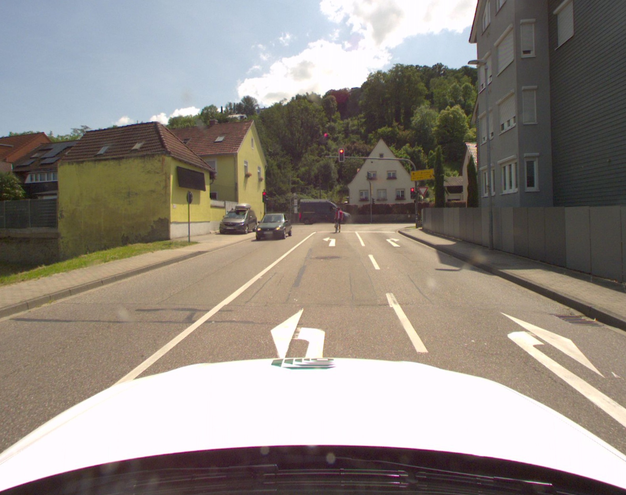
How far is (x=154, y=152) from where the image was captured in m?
20.2

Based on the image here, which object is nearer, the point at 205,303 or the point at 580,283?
the point at 205,303

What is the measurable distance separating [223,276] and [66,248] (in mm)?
18485

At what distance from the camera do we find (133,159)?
20.5 meters

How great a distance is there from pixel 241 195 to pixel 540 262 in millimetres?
24443

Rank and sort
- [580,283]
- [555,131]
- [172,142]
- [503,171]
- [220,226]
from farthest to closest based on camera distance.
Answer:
[220,226], [172,142], [503,171], [555,131], [580,283]

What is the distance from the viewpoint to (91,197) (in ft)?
71.0

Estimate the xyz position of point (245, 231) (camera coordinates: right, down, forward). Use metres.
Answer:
(-4.54, -1.09, 25.04)

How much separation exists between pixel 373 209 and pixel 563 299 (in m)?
43.6

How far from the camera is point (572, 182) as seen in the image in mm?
13924

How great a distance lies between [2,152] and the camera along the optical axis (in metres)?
38.3

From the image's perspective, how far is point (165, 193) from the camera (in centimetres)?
1997

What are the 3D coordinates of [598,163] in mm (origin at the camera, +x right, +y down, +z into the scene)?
(9108, -2686, 12482)

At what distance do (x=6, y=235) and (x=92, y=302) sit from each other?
2441cm

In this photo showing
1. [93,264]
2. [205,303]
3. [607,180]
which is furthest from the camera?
[607,180]

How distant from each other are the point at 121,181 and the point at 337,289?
57.7ft

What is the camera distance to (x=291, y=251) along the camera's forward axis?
14.5m

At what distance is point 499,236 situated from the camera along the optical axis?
13.1m

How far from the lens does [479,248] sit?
14.2m

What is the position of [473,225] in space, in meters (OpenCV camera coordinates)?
(6.39, -0.88, 15.58)

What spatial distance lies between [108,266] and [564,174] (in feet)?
51.9

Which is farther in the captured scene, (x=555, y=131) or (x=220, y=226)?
(x=220, y=226)

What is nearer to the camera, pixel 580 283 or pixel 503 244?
pixel 580 283
